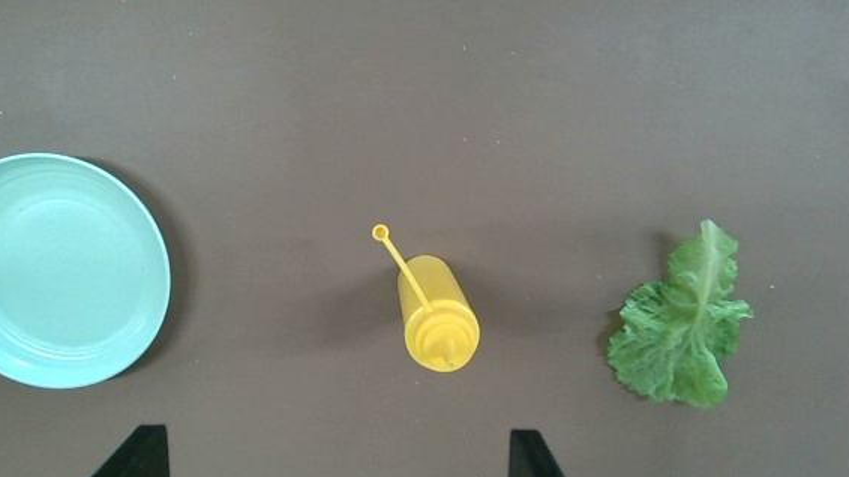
**If the camera image is displayed rotated a half-turn, which side, left or right, would the lettuce leaf be on relative to the yellow squeeze bottle at (441, 324)?**
left

**If objects are stored in an array ordered by image column, with index 0 at the left, which gets the last index: the lettuce leaf or the yellow squeeze bottle at (441, 324)?**
the lettuce leaf

